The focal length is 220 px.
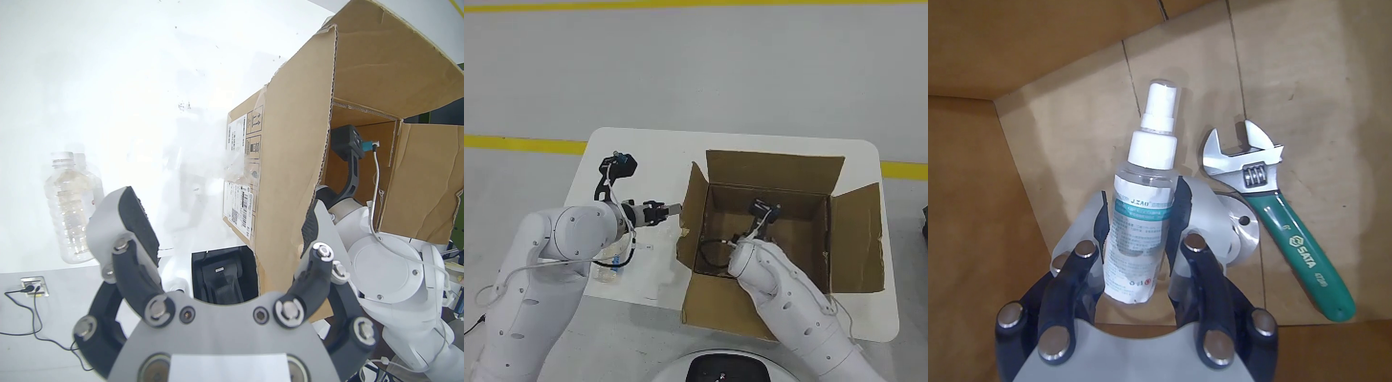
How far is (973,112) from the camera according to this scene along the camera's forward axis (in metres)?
0.14

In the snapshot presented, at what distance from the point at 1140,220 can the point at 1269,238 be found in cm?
8.8

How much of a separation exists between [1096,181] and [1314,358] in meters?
0.18

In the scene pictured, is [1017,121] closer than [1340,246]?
No

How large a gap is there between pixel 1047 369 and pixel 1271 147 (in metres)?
0.13

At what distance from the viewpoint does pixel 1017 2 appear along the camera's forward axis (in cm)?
8.0

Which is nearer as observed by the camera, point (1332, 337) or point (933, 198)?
point (933, 198)

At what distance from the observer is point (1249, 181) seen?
0.13 meters

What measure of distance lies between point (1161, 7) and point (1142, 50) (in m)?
0.02

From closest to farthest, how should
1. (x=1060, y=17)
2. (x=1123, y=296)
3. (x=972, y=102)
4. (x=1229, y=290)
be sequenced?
1. (x=1229, y=290)
2. (x=1060, y=17)
3. (x=1123, y=296)
4. (x=972, y=102)

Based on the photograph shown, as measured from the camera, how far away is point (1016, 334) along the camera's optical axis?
0.06m

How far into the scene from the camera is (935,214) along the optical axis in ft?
0.37

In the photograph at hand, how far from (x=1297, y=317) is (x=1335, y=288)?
0.04 metres

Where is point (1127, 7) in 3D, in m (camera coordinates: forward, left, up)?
(0.101, 0.016, 0.088)

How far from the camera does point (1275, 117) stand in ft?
0.41

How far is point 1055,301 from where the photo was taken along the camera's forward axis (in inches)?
2.52

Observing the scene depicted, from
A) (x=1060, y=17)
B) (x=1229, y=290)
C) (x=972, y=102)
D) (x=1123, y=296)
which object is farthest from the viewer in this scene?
(x=972, y=102)

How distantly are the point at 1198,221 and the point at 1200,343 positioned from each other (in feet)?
0.16

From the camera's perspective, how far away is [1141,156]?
11.1 cm

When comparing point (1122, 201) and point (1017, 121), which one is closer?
point (1122, 201)

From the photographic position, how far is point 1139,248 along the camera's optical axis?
11.4 centimetres

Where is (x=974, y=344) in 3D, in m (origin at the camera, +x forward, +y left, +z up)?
(0.119, 0.118, -0.098)

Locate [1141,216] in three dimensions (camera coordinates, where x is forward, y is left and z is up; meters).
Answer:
(0.110, 0.010, -0.013)
